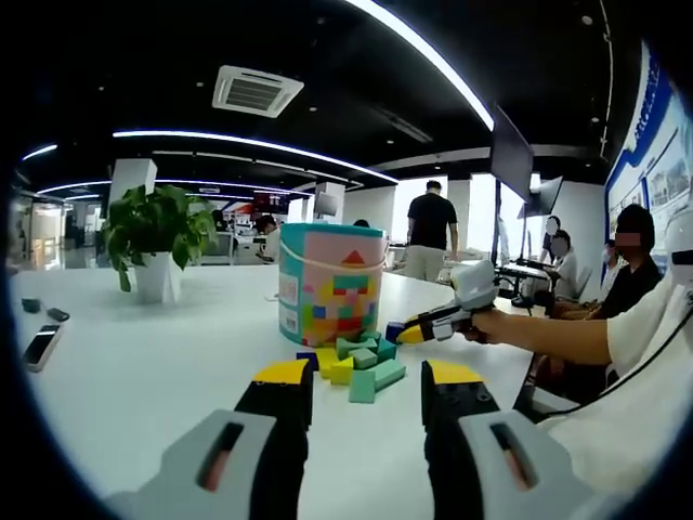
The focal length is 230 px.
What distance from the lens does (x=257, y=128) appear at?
3.227m

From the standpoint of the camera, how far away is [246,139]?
317.4 cm

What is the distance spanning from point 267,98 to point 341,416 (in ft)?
9.498

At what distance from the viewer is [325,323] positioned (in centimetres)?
35.2

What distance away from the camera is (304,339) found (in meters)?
0.359

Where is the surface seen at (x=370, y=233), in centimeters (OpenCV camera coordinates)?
(1.5, -4.7, 35.8)

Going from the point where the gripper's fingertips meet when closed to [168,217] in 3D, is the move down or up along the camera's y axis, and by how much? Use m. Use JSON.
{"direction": "up", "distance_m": 0.151}

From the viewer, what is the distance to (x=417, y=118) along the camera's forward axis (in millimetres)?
2977

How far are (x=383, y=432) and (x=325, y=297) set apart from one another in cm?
21.6

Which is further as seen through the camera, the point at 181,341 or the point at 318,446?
the point at 181,341

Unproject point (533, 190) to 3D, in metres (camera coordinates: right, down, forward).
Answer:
(1.513, -0.643, 1.517)

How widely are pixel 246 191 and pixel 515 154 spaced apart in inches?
260.56

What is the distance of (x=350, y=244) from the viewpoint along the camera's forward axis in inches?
13.45

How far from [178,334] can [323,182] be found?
6277mm

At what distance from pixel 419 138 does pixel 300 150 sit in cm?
224.9

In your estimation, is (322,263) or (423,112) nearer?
(322,263)

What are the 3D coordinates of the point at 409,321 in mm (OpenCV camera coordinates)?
(91, 109, 416)

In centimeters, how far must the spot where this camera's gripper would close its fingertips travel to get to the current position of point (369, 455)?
12.6

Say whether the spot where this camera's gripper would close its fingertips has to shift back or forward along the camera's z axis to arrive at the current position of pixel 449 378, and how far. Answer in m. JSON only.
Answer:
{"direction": "back", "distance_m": 0.039}

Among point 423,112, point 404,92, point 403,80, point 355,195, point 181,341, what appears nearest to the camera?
point 181,341

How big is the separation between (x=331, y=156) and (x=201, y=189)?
402.3 cm

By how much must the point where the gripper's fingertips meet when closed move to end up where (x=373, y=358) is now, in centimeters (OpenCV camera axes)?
(1.8, 7.8, 16.7)

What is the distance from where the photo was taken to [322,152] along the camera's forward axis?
15.072ft

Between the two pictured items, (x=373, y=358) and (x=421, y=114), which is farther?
(x=421, y=114)

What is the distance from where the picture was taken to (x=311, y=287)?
1.133 feet

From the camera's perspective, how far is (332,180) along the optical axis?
19.858 feet

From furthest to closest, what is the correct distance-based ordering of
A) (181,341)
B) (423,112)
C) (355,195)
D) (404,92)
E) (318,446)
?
(355,195)
(423,112)
(404,92)
(181,341)
(318,446)
